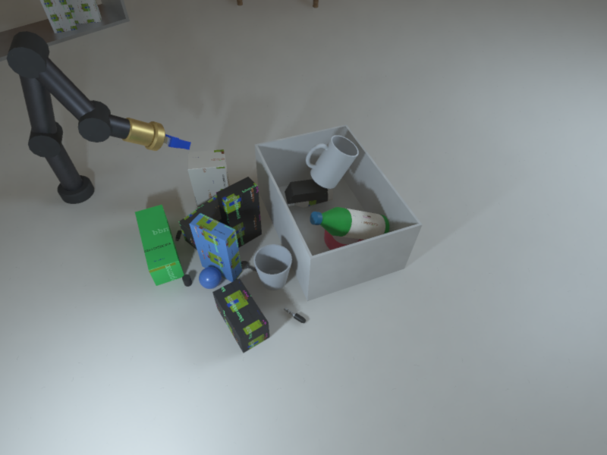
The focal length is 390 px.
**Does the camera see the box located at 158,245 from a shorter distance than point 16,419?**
No

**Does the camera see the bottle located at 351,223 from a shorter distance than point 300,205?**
Yes

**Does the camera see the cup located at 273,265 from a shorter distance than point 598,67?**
Yes

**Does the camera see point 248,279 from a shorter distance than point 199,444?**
No

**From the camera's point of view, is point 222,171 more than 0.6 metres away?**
Yes

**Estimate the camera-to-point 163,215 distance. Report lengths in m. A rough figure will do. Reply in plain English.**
I'd estimate 0.97 metres.

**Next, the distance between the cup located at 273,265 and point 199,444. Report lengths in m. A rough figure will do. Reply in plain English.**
~0.40 metres

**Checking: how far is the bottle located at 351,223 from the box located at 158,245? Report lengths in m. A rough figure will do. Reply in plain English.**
Best guess: 0.45 metres.

